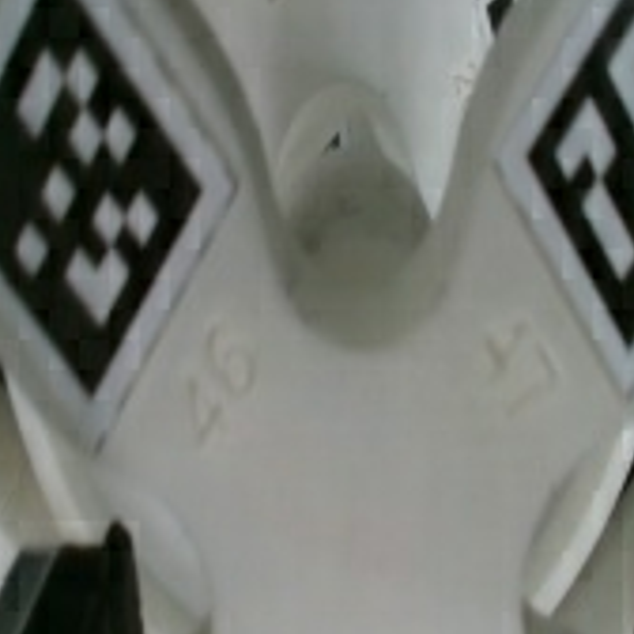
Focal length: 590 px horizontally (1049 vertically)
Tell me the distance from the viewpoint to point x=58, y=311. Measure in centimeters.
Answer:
6.9cm
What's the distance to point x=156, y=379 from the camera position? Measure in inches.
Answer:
2.8in
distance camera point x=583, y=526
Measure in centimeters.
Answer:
19.8cm
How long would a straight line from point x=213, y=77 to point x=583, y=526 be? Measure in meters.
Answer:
0.176m
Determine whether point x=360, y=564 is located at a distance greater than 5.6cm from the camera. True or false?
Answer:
True
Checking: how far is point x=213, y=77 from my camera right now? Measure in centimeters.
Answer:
6.6cm
